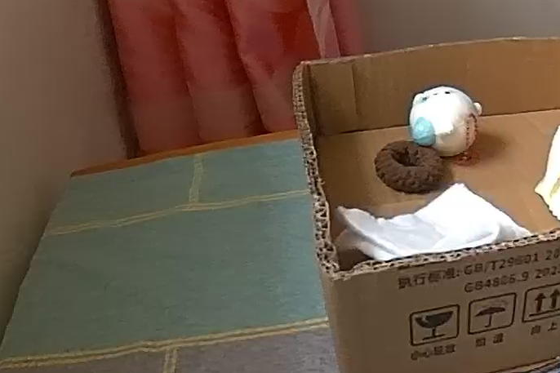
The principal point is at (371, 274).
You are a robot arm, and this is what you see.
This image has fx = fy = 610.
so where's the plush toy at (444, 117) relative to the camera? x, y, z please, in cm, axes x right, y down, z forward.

(5.5, -9.9, 37.3)

